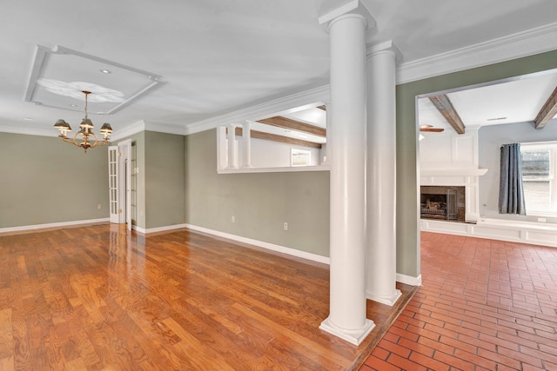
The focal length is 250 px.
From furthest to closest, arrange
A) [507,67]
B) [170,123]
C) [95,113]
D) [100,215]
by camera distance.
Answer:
1. [100,215]
2. [170,123]
3. [95,113]
4. [507,67]

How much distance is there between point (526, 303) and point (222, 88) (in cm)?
434

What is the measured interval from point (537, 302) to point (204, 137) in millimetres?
5879

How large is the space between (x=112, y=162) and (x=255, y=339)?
6.91 m

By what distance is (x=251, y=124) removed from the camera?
18.9 feet

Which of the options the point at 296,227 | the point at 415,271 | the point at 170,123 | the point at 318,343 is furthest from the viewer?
the point at 170,123

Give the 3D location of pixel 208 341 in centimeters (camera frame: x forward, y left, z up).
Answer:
(195, 54, -120)

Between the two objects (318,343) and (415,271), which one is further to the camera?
(415,271)

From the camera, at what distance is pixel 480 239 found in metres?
5.29

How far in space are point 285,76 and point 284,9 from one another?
1307 millimetres

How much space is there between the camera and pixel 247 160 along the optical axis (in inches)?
195

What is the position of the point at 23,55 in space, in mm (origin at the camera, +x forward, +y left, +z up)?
(2629, 2626, 1347)

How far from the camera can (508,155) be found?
5590 mm

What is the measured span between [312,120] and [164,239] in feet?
13.2

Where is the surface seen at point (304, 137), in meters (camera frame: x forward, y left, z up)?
(8.08, -0.81, 1.52)

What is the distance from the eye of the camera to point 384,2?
1.91m

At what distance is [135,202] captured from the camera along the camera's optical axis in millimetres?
6223

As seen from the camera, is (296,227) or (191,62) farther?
(296,227)

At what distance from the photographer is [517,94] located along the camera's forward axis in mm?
3877

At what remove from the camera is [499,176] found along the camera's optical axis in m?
5.80

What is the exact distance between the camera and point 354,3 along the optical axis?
6.17ft

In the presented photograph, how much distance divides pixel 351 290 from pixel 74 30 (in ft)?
10.6

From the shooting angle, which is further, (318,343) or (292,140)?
(292,140)
